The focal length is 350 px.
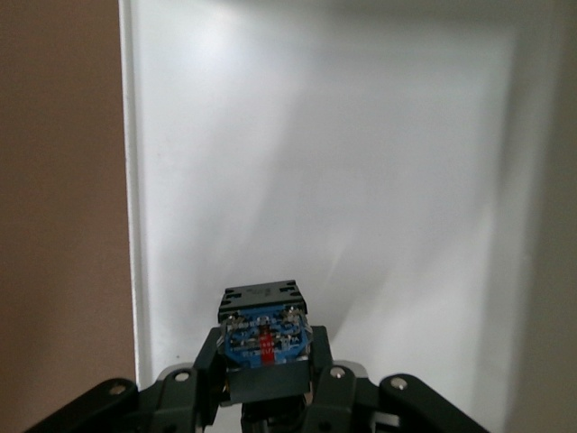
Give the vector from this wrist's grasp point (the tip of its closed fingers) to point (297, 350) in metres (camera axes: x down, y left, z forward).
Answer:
(-0.009, -0.013, -0.029)

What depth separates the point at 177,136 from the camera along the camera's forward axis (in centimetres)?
14.8

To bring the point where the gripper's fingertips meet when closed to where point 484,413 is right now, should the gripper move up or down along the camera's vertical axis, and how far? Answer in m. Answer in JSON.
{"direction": "down", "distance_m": 0.047}

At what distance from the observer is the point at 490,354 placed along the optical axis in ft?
0.600

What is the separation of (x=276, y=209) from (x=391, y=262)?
0.202 ft

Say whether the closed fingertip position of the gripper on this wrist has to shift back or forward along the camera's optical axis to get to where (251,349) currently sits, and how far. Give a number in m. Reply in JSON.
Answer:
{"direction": "back", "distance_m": 0.030}

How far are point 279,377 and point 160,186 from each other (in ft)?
0.304

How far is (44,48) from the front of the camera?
0.263 meters

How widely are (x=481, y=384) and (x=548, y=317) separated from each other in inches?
1.98

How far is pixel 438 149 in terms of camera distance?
16.3 cm

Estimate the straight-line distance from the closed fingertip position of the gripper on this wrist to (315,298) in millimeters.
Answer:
31

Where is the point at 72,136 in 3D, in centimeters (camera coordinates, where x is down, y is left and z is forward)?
(-6.5, 17.3, 27.5)

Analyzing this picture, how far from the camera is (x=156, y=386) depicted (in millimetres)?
116

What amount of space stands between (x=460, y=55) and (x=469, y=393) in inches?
6.76

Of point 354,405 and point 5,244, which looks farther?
point 5,244

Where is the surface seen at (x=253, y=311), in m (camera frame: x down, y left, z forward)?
(0.037, 0.015, 0.138)

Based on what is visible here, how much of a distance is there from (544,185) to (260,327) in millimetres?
155

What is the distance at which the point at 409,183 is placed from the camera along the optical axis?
6.45 inches

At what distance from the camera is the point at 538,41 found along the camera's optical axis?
0.530 feet

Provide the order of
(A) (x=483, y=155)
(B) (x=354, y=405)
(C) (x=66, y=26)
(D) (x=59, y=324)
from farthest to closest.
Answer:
(D) (x=59, y=324) → (C) (x=66, y=26) → (A) (x=483, y=155) → (B) (x=354, y=405)

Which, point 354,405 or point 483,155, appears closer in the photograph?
point 354,405

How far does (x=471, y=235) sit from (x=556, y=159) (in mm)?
57

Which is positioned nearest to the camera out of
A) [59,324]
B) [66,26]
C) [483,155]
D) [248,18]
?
[248,18]

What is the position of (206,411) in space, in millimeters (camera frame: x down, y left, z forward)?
(69, 30, 123)

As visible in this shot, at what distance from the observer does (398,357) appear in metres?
0.177

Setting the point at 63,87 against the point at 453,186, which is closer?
the point at 453,186

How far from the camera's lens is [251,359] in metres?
0.133
